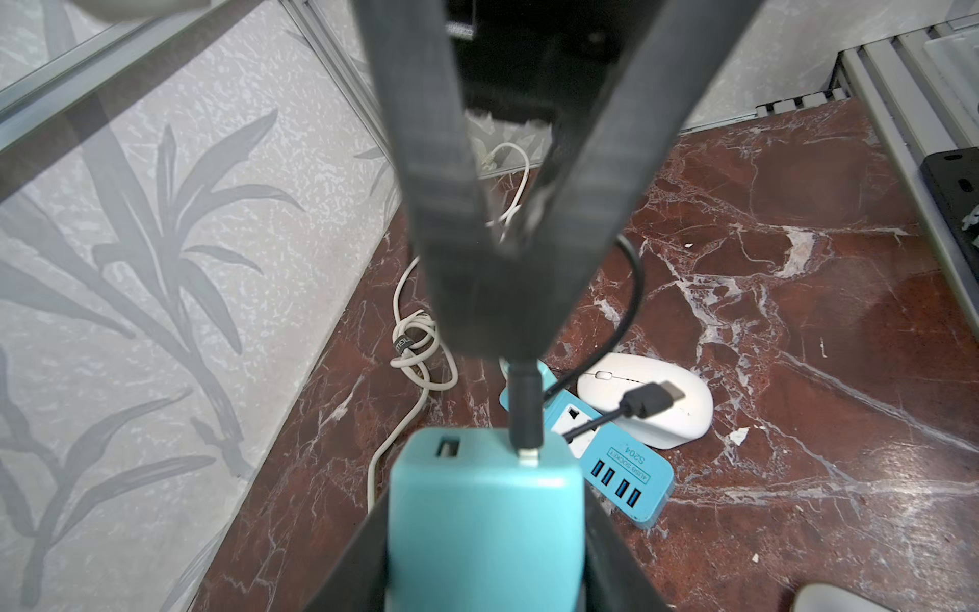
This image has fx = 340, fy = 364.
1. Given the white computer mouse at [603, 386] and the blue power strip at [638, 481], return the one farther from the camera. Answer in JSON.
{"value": "white computer mouse"}
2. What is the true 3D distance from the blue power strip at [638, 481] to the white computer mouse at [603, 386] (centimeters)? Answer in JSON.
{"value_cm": 7.6}
